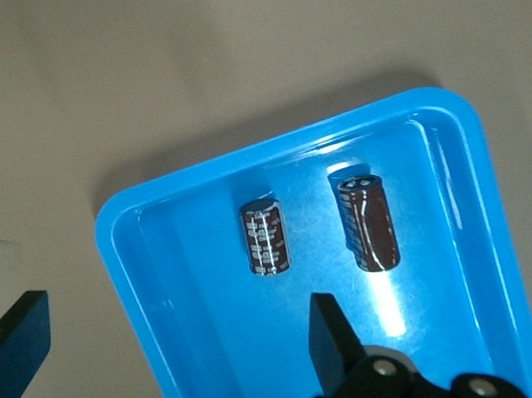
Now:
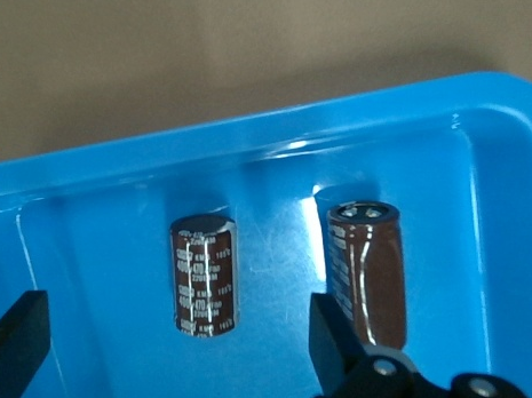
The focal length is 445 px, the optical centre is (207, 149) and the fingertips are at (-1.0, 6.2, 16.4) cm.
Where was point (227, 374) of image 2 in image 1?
[289, 301]
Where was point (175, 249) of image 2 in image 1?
[245, 223]
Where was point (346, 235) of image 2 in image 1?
[350, 198]
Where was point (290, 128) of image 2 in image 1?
[305, 139]
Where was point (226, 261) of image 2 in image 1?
[278, 226]
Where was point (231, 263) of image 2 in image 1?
[281, 227]
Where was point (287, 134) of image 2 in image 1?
[304, 142]
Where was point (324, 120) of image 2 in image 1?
[326, 130]
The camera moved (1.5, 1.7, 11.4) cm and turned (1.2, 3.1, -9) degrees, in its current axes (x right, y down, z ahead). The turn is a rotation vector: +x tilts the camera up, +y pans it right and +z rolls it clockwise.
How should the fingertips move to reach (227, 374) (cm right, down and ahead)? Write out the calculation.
Match in image 1: (289, 301)
Lens distortion: small
With the camera's turn undone = (289, 301) rotated by (-1.2, -3.1, 9) degrees = (240, 319)
Parallax in y = 319 − 374 = -55 px
Pixels from centre = 319 − 149 = 170 px
Depth = (focal length × move down − pixels from centre × move ahead) / parallax = (445 × 1.7 − 170 × 11.4) / (-55) = (756.5 − 1938) / (-55) = -1181.5 / (-55) = 21.5 cm
Right of the camera = (x − centre x) × depth / focal length = (227 − 207) × 21.5 / 445 = 1.0 cm
Down from the camera = (y − centre y) × depth / focal length = (374 − 149) × 21.5 / 445 = 10.9 cm
From the fingertips = (right, down, depth) − fingertips = (1.0, 10.9, 21.5) − (-1.0, 6.2, 16.4) = (2.0, 4.7, 5.1) cm
Between the fingers? no
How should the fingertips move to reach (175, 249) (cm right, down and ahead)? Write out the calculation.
Match in image 1: (245, 223)
Lens distortion: small
With the camera's turn undone = (245, 223) rotated by (-1.2, -3.1, 9) degrees = (208, 236)
Parallax in x = 208 − 175 = 33 px
Pixels from centre = 208 − 207 = 1 px
Depth = (focal length × move right − pixels from centre × move ahead) / parallax = (445 × 1.5 − 1 × 11.4) / 33 = (667.5 − 11.4) / 33 = 656.1 / 33 = 19.9 cm
Right of the camera = (x − centre x) × depth / focal length = (175 − 207) × 19.9 / 445 = -1.4 cm
Down from the camera = (y − centre y) × depth / focal length = (249 − 149) × 19.9 / 445 = 4.5 cm
From the fingertips = (right, down, depth) − fingertips = (-1.4, 4.5, 19.9) − (-1.0, 6.2, 16.4) = (-0.4, -1.7, 3.5) cm
Between the fingers? no
